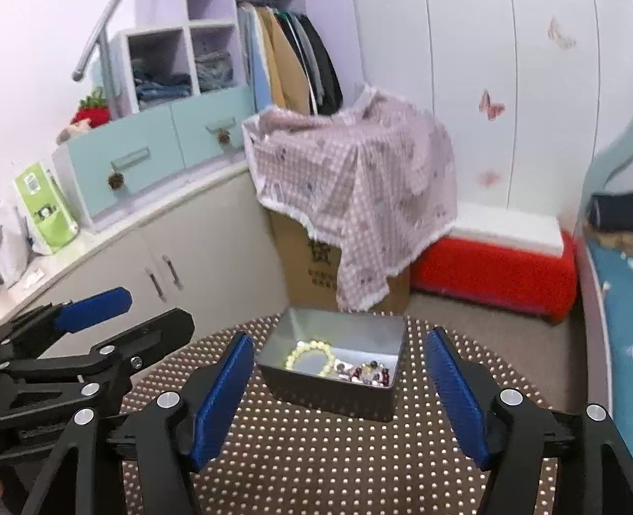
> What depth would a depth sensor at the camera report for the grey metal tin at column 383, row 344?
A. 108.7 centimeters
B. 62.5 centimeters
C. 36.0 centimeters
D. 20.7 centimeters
C.
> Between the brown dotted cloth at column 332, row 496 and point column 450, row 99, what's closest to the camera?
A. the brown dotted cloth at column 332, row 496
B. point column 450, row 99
A.
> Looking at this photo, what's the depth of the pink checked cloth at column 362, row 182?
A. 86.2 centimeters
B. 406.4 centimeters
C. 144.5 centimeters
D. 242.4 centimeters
A.
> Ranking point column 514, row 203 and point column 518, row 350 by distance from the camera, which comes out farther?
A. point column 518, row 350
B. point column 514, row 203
B.
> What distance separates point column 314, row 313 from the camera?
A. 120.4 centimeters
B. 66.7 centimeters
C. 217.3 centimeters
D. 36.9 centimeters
D.
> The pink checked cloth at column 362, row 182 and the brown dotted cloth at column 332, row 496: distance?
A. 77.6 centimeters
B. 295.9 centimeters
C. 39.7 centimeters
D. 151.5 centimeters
A.
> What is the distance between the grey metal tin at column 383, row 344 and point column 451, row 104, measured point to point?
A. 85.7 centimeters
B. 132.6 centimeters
B.
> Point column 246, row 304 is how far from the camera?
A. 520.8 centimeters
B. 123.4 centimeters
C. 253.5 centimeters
B.
